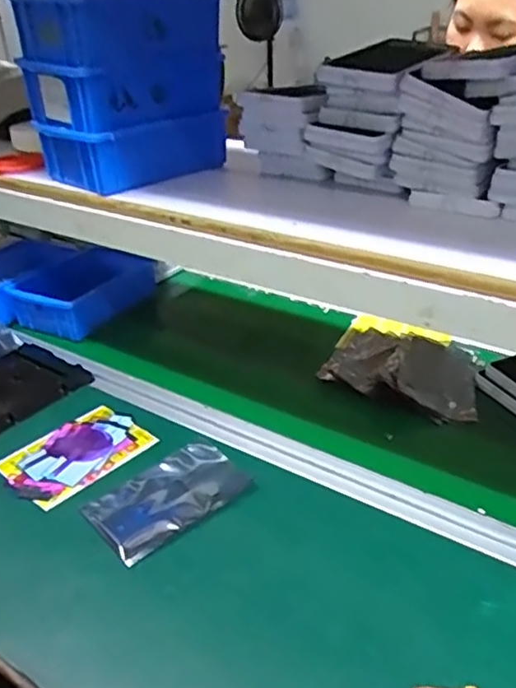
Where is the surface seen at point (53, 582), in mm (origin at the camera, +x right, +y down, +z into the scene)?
(-175, 204, 530)

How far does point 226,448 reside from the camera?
0.65 m

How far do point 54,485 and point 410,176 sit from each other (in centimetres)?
45.9

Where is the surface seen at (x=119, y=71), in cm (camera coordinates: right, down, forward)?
(-13.3, -26.2, 63.2)

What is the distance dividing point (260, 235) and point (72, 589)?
35.2cm

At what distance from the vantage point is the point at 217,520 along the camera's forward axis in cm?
56.3

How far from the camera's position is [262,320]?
1.14 meters

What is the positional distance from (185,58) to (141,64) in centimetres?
5.1

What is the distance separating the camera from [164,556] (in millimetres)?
532

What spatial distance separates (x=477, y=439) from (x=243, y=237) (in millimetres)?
332

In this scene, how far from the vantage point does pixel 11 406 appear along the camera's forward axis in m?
0.77

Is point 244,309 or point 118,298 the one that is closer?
point 118,298

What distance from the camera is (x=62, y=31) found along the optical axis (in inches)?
24.51

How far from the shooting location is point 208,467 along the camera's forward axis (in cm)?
62.2

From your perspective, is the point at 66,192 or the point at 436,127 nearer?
the point at 436,127

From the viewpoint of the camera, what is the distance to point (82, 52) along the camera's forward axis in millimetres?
618

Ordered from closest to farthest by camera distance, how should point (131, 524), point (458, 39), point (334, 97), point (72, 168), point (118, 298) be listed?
point (131, 524), point (334, 97), point (72, 168), point (118, 298), point (458, 39)

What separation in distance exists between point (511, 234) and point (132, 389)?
1.495 feet

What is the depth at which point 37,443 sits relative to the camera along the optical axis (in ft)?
2.23

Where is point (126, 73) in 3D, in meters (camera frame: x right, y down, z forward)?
(-0.128, -0.262, 0.636)

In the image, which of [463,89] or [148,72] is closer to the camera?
[463,89]

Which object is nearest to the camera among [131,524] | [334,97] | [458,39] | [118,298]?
[131,524]
